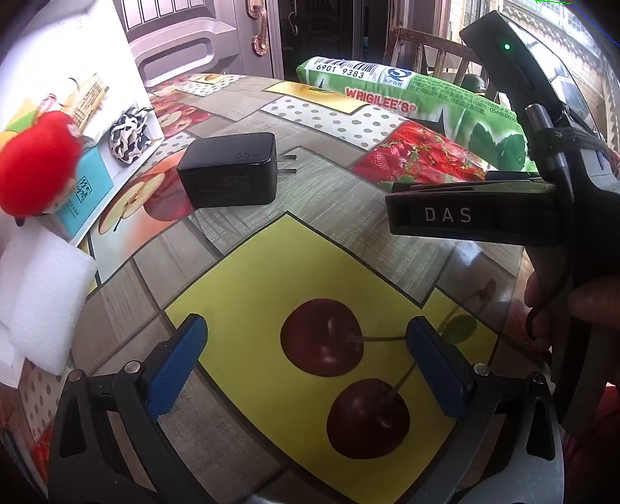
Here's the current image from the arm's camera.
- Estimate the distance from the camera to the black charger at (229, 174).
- 5.6 inches from the camera.
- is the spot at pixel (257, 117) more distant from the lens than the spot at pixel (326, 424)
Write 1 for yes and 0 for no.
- 1
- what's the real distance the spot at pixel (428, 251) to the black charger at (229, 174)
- About 5.3 inches apart.
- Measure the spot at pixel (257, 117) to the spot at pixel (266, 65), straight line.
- About 34.2 inches.
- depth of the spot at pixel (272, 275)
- Roughly 5.2 inches from the viewpoint.
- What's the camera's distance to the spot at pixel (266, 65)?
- Around 31.4 inches.
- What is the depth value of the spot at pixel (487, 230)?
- Roughly 2.9 inches.
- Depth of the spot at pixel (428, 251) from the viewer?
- Roughly 5.4 inches from the viewpoint.
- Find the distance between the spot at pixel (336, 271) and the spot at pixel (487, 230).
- Straight line: 3.2 inches.
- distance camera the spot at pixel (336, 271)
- It's roughly 5.2 inches from the lens.
